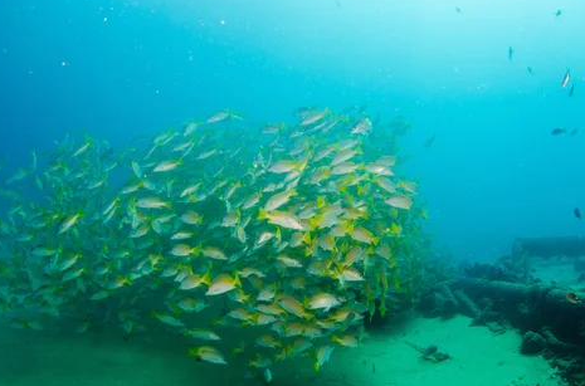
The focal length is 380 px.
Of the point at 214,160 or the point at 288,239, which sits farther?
the point at 214,160

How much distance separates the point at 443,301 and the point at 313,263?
5699 millimetres

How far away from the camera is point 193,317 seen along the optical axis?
7.61m

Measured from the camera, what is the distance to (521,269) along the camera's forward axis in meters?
12.8

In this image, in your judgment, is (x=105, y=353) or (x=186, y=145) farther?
(x=186, y=145)

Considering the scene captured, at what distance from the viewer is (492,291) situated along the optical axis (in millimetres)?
9241

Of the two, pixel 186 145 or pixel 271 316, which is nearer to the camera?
pixel 271 316

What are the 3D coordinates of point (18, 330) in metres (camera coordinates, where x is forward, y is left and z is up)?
(7.91, 5.53, -2.76)

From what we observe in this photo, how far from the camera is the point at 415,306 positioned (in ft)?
31.6

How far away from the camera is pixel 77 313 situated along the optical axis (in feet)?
24.4

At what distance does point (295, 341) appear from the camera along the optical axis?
5.50m

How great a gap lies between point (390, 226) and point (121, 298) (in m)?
5.15

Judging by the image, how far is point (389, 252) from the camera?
19.4ft

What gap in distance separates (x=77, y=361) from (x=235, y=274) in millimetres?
3664

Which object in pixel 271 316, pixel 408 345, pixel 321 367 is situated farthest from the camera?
pixel 408 345

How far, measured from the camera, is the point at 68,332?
764 centimetres

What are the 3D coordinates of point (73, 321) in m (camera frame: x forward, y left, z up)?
(7.94, 4.44, -2.60)

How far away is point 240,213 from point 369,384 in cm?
348

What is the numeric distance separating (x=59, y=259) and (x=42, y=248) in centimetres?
43

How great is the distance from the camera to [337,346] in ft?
23.6

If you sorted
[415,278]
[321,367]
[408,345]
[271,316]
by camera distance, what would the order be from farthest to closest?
[415,278], [408,345], [321,367], [271,316]

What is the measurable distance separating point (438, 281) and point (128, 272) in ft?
27.7

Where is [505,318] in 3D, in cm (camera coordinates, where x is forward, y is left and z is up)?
(855, -477, -281)
